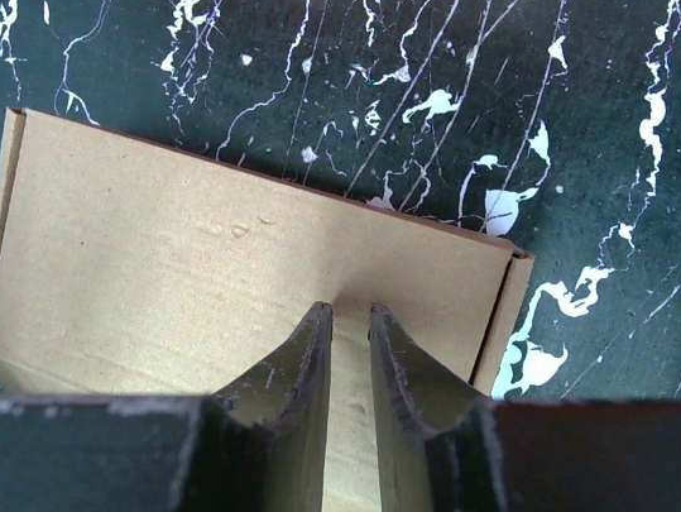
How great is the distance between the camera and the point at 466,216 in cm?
19.1

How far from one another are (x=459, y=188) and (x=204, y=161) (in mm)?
95

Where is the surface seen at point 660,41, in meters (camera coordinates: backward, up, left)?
(-0.170, 0.077, -0.114)

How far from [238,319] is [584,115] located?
14.4cm

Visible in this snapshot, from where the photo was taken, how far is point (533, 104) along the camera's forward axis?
0.598 ft

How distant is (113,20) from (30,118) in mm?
73

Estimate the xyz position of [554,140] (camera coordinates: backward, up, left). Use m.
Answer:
(-0.181, 0.043, -0.080)

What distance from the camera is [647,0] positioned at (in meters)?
0.170

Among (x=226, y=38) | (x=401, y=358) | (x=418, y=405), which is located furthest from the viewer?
(x=226, y=38)

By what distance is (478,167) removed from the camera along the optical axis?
189 millimetres

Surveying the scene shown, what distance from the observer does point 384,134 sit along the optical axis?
0.196 m

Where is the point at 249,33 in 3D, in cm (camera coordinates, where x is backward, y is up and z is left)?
(-20.7, 9.3, 3.8)

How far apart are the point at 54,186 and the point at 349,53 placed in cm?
12.0

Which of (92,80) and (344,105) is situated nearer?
(344,105)

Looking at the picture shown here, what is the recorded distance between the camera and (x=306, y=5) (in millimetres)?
200

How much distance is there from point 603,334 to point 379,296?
0.092 meters

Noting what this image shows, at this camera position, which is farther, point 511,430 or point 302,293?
point 302,293

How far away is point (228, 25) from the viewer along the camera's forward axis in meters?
0.209

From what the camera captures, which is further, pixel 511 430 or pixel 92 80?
pixel 92 80

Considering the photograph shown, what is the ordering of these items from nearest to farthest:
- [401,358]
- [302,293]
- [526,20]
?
[401,358] < [302,293] < [526,20]

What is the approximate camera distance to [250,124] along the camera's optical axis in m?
0.210

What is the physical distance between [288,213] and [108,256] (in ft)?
0.218

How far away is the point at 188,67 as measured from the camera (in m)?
0.214
